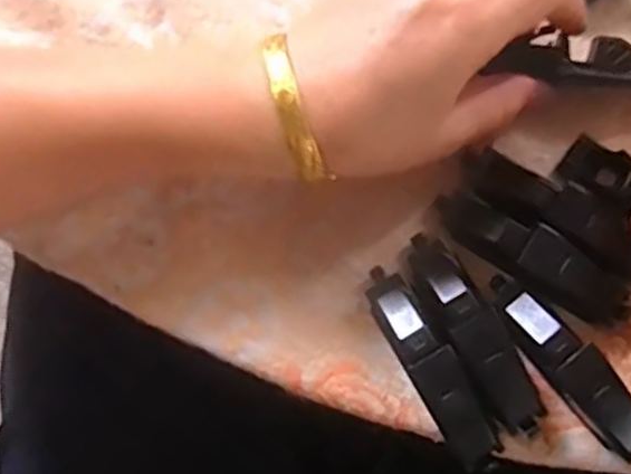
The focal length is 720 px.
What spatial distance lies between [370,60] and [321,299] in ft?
0.323

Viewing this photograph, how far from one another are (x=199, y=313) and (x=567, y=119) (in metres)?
0.165

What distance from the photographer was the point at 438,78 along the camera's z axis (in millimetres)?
235

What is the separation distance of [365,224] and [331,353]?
52mm

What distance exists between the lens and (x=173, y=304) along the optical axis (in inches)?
11.50

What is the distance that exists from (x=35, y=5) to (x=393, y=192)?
0.169 meters

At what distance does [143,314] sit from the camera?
0.967ft

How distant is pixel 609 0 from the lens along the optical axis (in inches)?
11.39

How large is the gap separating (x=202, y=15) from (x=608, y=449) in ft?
0.771

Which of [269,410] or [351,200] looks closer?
[351,200]

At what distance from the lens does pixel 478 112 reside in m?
0.258

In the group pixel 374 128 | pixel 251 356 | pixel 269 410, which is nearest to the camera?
pixel 374 128

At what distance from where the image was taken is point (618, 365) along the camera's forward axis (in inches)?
10.43

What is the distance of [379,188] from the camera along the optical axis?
0.944 feet

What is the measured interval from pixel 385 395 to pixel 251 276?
0.229ft

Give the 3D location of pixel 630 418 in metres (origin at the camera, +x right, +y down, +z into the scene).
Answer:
(0.113, 0.065, 0.249)

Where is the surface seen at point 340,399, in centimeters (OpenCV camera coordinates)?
(1.0, 6.2, 28.0)

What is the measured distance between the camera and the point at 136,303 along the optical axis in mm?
293

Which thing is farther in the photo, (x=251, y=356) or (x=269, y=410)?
(x=269, y=410)

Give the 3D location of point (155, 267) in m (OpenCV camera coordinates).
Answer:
(-0.060, 0.012, 0.292)

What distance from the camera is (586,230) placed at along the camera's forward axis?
256 mm

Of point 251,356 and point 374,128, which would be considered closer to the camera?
point 374,128

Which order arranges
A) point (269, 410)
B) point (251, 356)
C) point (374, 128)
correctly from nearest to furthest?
point (374, 128) → point (251, 356) → point (269, 410)
